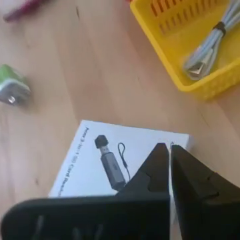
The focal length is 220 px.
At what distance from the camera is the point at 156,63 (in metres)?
0.236

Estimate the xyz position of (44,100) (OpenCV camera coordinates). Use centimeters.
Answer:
(-9.2, -2.5, 29.0)

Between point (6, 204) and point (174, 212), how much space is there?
0.270 meters

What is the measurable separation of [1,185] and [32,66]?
0.158 meters

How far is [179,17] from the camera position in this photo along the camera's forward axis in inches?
8.76

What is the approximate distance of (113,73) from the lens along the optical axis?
0.844 ft

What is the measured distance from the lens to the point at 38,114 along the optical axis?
0.286 meters

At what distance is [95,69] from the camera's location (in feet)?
0.889

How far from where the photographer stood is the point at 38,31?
347 millimetres

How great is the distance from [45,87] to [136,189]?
0.263 metres

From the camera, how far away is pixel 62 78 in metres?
0.290

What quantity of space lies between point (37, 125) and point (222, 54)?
0.738 ft

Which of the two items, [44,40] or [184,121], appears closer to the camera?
[184,121]

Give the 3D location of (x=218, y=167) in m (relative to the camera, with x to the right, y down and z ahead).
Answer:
(0.083, 0.040, 0.173)

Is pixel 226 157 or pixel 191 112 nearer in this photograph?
pixel 226 157

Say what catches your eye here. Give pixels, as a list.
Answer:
- pale coiled cable (218,35)

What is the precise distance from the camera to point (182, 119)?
0.661 ft

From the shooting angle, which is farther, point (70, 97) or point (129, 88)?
point (70, 97)
